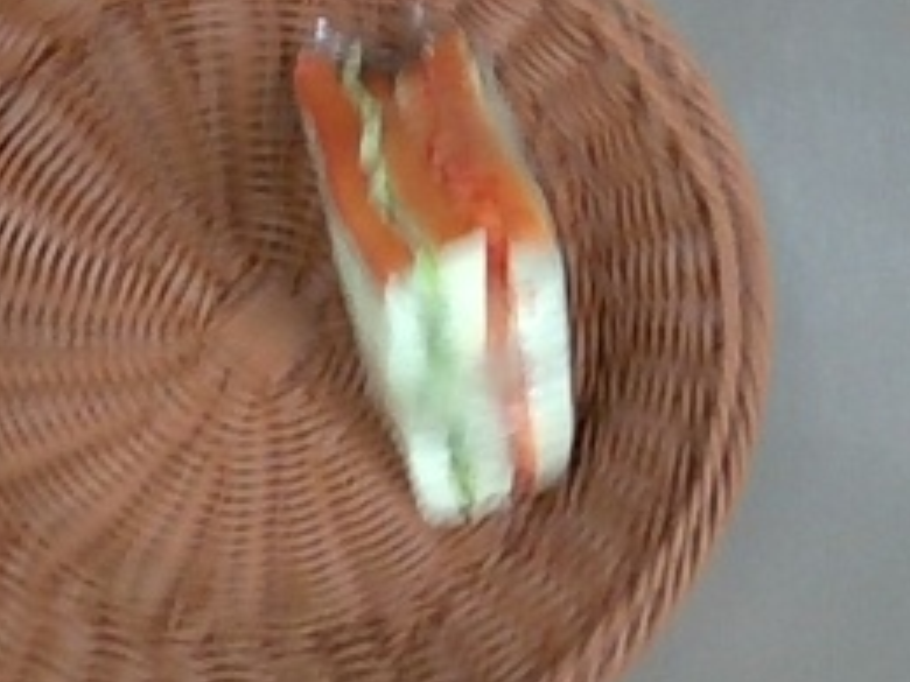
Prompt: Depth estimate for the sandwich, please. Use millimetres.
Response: 310 millimetres.

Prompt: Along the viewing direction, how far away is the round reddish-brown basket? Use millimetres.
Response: 425 millimetres.

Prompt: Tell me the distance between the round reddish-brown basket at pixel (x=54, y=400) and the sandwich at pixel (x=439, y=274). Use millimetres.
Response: 162 millimetres.

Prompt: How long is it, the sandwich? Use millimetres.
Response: 140 millimetres.

